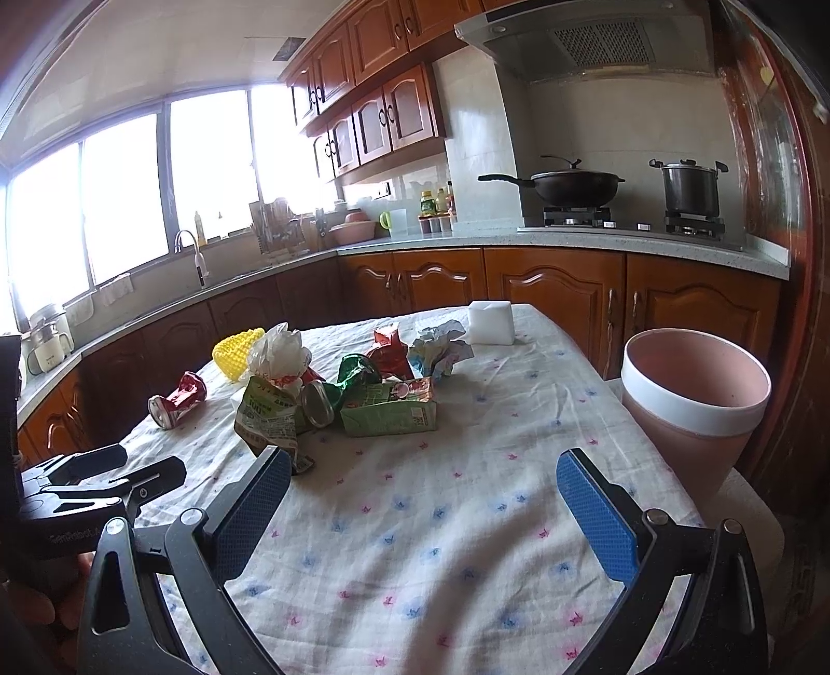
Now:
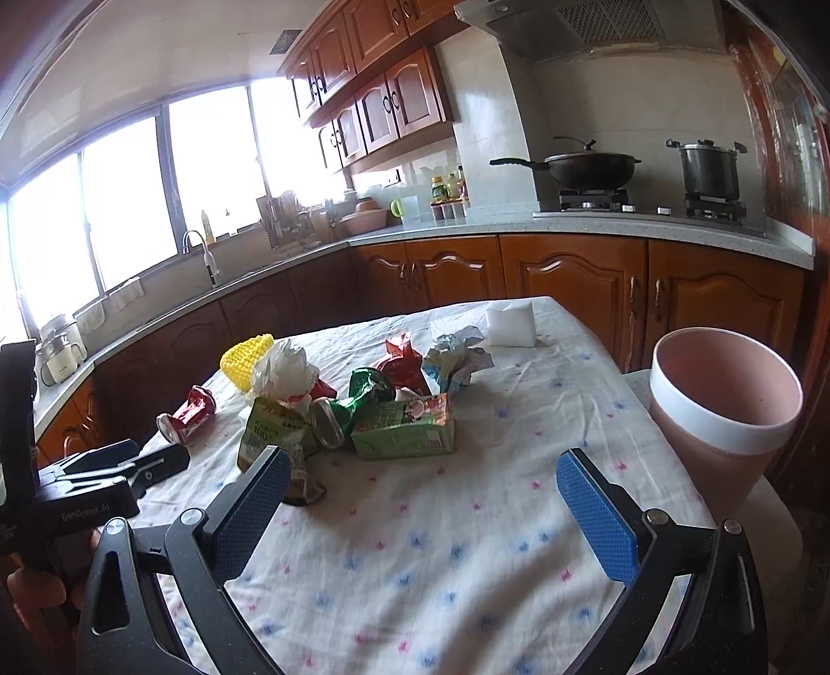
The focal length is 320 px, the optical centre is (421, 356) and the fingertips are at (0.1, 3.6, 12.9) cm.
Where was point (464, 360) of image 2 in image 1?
[447, 351]
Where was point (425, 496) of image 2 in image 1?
[409, 466]
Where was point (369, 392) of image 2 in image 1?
[358, 373]
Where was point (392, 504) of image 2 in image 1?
[378, 474]
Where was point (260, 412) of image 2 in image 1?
[255, 389]
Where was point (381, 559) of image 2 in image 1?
[366, 521]
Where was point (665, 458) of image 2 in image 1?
[635, 436]
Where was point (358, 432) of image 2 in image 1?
[347, 408]
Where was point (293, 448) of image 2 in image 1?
[286, 421]
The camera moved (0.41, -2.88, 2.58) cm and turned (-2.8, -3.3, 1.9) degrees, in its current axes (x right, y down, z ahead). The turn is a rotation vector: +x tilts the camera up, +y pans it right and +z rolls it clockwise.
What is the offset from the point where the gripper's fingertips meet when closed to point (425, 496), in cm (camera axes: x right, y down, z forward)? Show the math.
Same point in image 1: (409, 466)
Lens distortion: too large to triangulate
Depth by eye ≈ 22.1 cm
Right of the camera ≈ 0.3 cm
Down from the camera ≈ 10.4 cm
Offset = (right, down, depth) - fingertips = (0.3, 10.4, 22.1) - (0.1, 3.6, 12.9) = (0.2, 6.8, 9.2) cm
Is that point where the fingertips would close? no
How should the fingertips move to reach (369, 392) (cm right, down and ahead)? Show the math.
Same point in image 1: (358, 373)
Lens distortion: small
Corrected for the turn = (358, 373) rotated by (2.8, 3.3, -1.9) degrees = (377, 359)
Disparity in y = 359 - 392 = -33 px
Pixels from centre = 359 - 356 = 3 px
Depth = (focal length · move down - pixels from centre · move ahead) / disparity = (320 · (-2.88) - 3 · 2.58) / (-33) = (-921.6 - 7.74) / (-33) = -929.34 / (-33) = 28.2 cm
Right of the camera = (x - centre x) · depth / focal length = (369 - 421) · 28.2 / 320 = -4.6 cm
Down from the camera = (y - centre y) · depth / focal length = (392 - 356) · 28.2 / 320 = 3.2 cm
Offset = (right, down, depth) - fingertips = (-4.6, 3.2, 28.2) - (0.1, 3.6, 12.9) = (-4.7, -0.4, 15.3) cm
Is that point where the fingertips would close? no
